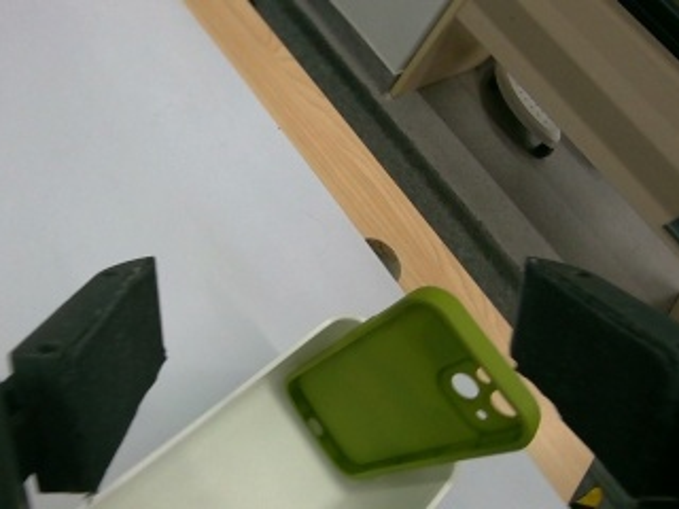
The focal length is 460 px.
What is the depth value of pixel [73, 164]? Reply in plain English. Somewhere near 30.9 cm.
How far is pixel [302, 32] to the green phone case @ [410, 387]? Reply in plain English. My estimate is 158.6 cm.
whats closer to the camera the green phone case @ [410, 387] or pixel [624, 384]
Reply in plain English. Pixel [624, 384] is the nearer one.
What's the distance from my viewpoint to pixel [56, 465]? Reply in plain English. 6.5 cm, roughly.
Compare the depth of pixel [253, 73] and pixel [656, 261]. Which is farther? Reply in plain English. Pixel [656, 261] is the more distant one.
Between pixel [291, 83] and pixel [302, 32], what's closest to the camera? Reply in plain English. Pixel [291, 83].
